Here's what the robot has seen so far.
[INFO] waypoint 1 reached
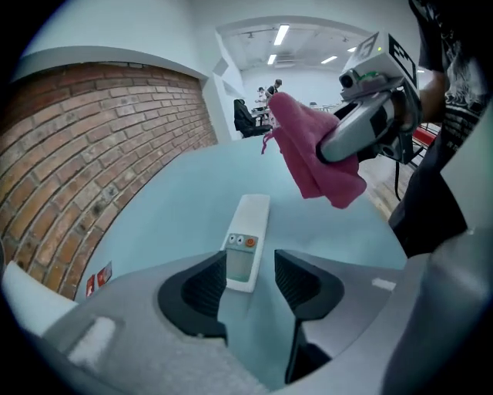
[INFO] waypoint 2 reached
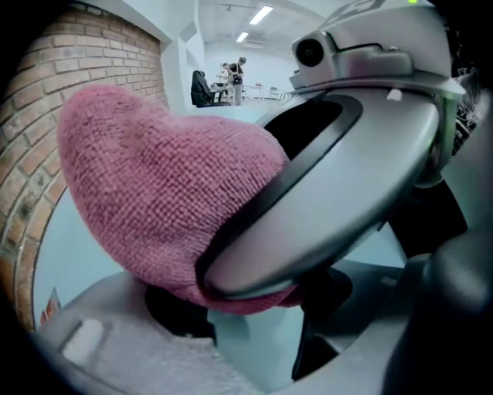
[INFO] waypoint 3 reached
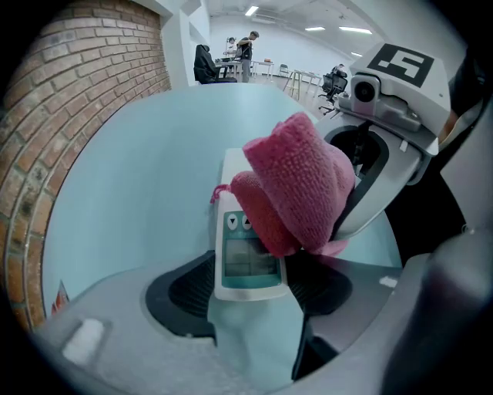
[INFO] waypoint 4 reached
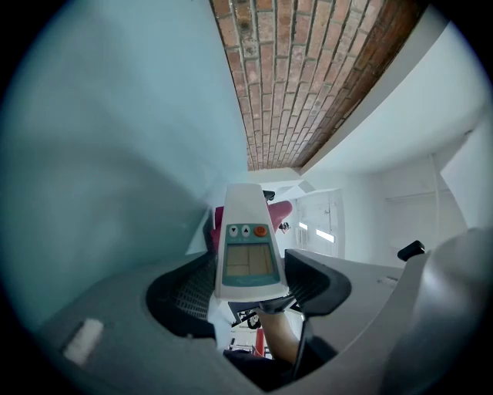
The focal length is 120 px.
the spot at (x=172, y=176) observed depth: 10.4 cm.
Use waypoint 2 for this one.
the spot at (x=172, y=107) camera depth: 95.8 cm.
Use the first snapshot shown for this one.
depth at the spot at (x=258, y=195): 21.7 cm.
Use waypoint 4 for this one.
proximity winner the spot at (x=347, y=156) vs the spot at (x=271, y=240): The spot at (x=271, y=240).
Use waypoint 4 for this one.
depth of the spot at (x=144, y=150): 7.0 cm.
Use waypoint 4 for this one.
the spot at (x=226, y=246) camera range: 8.9 cm.
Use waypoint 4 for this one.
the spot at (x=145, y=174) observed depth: 7.1 cm.
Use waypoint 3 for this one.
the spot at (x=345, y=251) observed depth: 10.6 cm.
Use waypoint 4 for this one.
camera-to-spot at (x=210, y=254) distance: 7.7 cm.
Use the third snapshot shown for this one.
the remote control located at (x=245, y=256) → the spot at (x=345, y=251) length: 12.6 cm.
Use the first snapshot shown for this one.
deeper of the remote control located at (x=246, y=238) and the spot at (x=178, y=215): The spot at (x=178, y=215).
